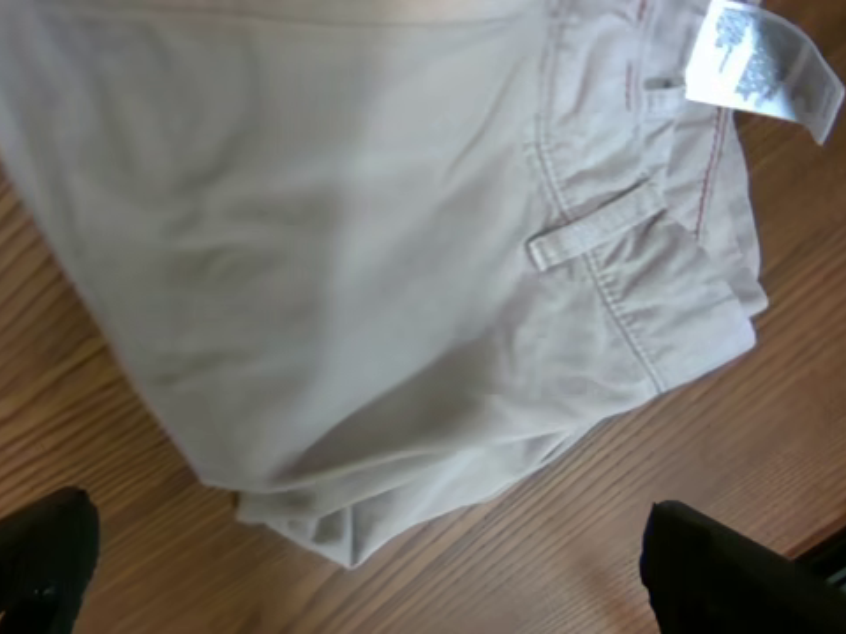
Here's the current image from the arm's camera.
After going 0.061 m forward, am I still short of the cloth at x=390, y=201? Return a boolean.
true
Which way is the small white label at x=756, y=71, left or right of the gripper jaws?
right
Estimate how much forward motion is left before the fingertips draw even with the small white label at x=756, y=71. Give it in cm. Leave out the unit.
17
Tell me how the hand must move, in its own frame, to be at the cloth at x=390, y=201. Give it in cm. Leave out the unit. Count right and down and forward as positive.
(1, -3, 11)
